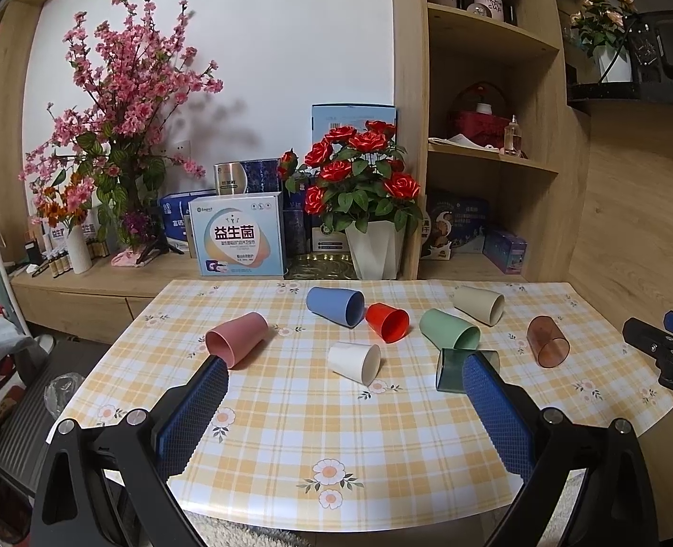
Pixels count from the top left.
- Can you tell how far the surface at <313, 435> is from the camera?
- 344 millimetres
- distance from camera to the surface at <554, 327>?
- 434 millimetres
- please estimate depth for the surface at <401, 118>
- 767 millimetres
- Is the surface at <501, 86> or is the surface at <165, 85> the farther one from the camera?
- the surface at <501, 86>
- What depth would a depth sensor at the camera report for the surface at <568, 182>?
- 607 millimetres
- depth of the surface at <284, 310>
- 631 millimetres
